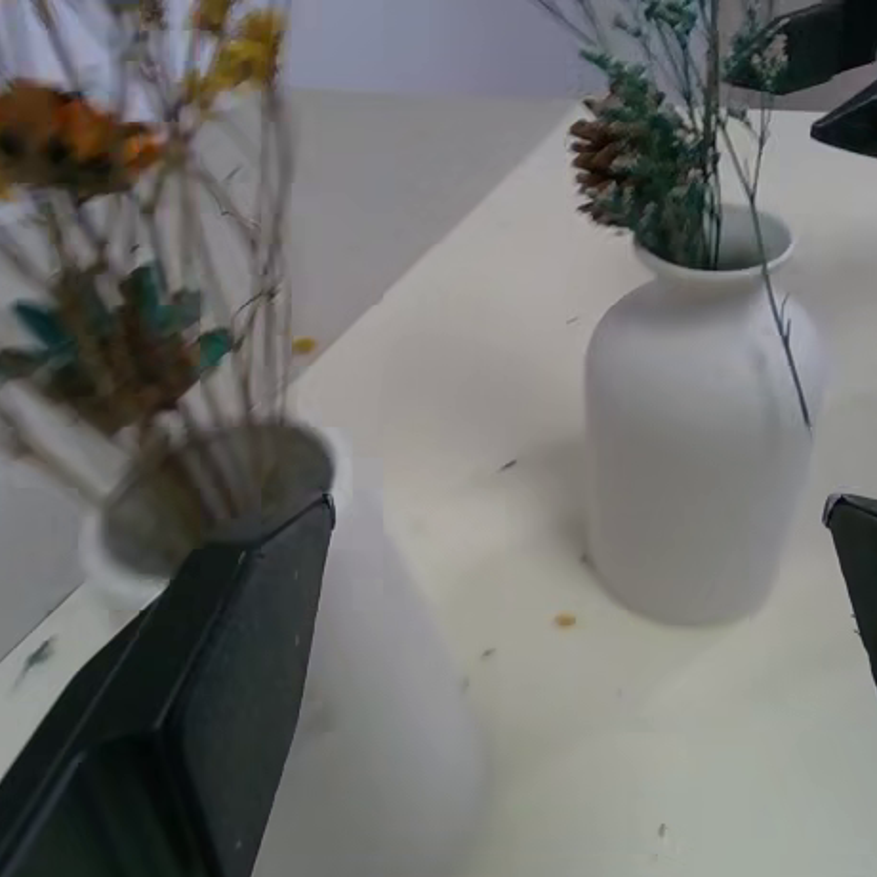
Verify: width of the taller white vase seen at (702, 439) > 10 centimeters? No.
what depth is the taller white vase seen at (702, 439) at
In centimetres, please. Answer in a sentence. Along the camera's viewing axis, the taller white vase seen at (702, 439) is 22.3 centimeters out.
